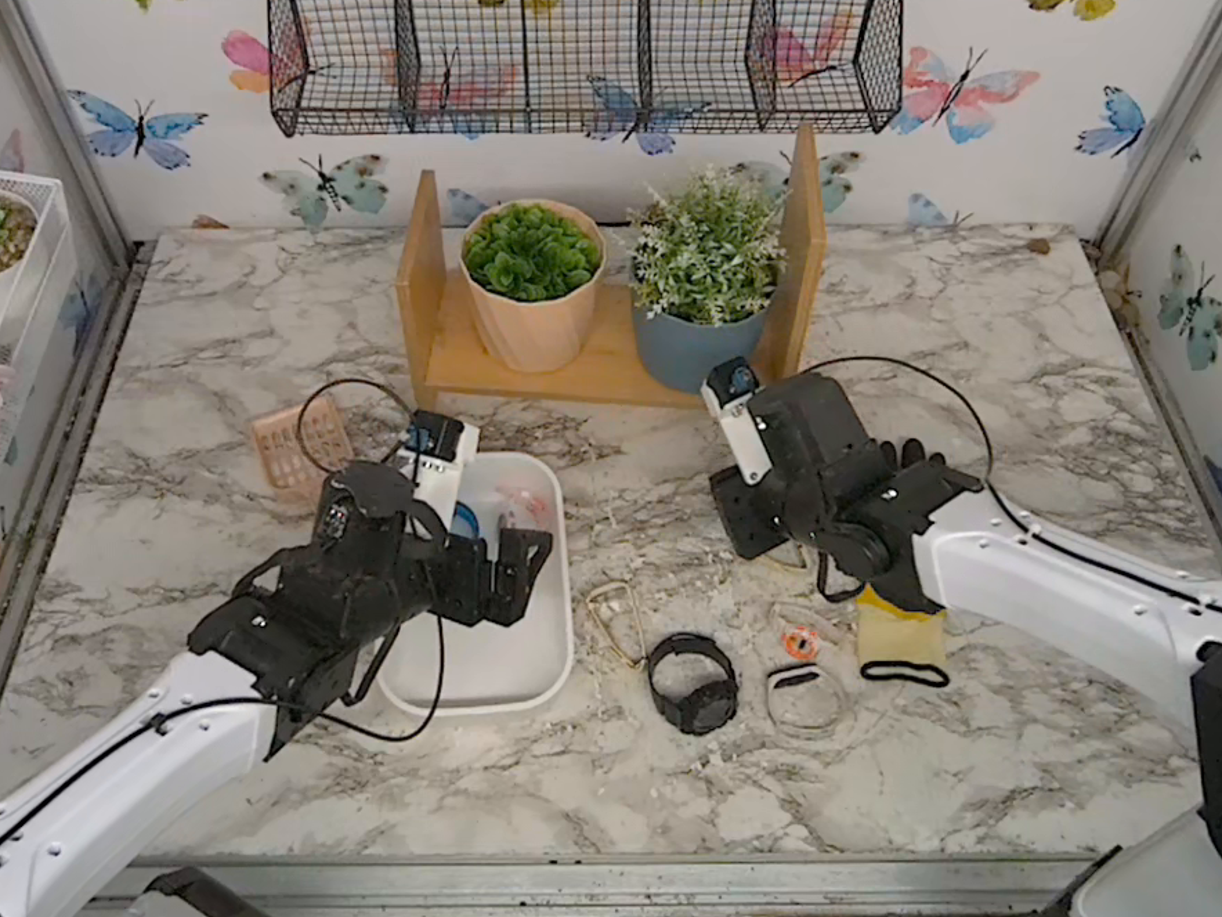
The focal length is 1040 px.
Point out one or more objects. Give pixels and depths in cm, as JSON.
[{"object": "black watch", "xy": [691, 677], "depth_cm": 90.6}, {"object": "white translucent watch", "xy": [802, 697], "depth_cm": 89.2}, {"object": "pink pot green plant", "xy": [532, 267], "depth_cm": 94.6}]
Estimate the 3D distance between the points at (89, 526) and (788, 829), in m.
0.692
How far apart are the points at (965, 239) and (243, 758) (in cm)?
100.1
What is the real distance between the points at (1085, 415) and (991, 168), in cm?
29.4
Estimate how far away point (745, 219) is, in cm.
91.3
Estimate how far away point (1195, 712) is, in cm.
46.2
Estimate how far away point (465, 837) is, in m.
0.828
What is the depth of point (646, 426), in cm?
107.2
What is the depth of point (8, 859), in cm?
44.8
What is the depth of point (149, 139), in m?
1.147
